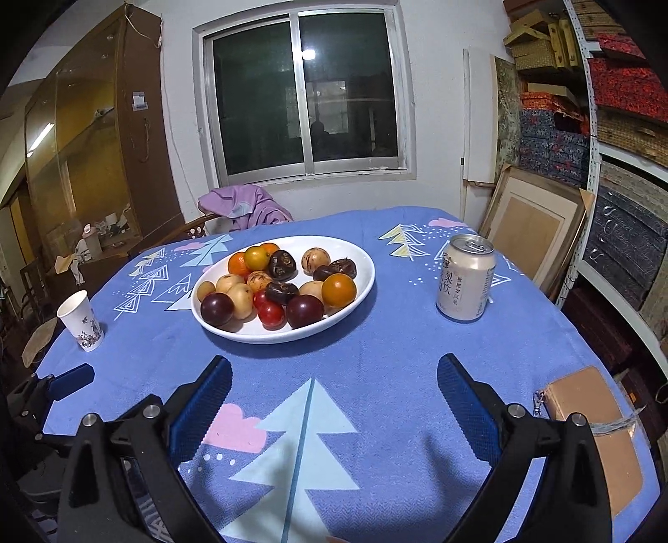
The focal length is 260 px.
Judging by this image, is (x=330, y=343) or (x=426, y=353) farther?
(x=330, y=343)

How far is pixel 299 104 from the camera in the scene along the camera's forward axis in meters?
1.157

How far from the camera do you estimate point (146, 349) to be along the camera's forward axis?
279mm

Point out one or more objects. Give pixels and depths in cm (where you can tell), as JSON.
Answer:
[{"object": "tan pouch", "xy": [616, 461]}, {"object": "drink can", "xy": [466, 278], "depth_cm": 25.1}, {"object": "white oval plate", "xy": [234, 332]}, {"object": "paper cup", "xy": [82, 320]}]

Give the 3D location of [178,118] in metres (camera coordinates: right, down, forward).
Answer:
(-0.894, -0.946, 1.026)

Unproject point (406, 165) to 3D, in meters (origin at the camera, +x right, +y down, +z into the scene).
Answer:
(0.411, -0.689, 1.335)

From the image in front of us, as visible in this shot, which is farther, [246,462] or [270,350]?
[270,350]

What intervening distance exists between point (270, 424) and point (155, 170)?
4.705 feet

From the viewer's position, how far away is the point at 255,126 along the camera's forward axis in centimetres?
125.2

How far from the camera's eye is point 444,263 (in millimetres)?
272

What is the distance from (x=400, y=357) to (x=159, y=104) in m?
1.670

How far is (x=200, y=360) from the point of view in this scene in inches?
10.33

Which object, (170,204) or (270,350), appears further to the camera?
(170,204)

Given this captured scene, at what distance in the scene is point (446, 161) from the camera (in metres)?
1.230

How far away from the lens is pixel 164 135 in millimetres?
1047

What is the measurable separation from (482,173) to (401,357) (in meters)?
1.441

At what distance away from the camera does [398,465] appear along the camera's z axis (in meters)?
0.156

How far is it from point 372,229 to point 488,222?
1.140 meters
